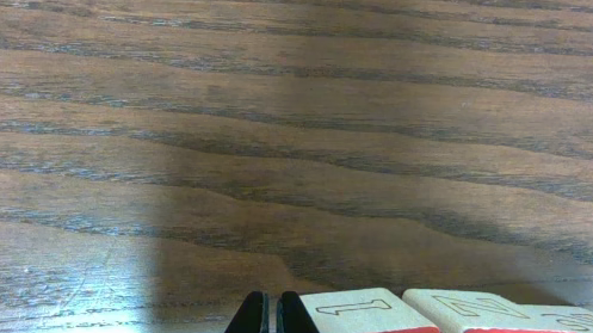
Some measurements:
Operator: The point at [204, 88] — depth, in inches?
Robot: 4.3 inches
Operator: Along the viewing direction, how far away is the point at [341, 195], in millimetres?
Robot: 115 millimetres
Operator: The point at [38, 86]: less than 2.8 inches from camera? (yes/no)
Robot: no
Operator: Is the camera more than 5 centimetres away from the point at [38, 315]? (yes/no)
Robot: yes
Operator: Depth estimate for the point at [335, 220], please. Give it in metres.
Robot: 0.114 metres
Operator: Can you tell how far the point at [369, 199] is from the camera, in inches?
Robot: 4.6 inches
